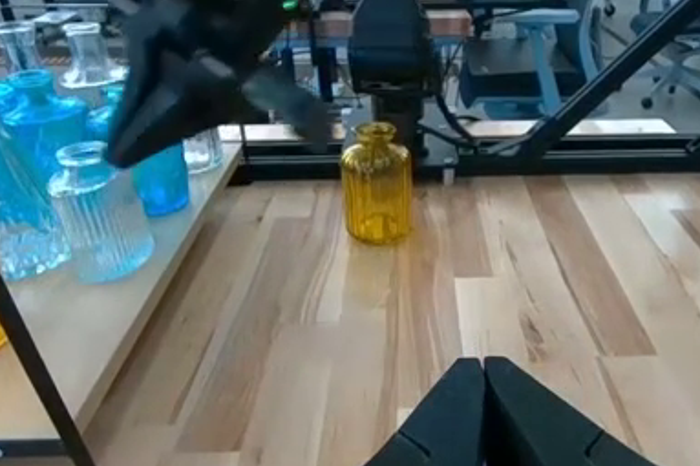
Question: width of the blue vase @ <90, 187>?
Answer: 51 mm

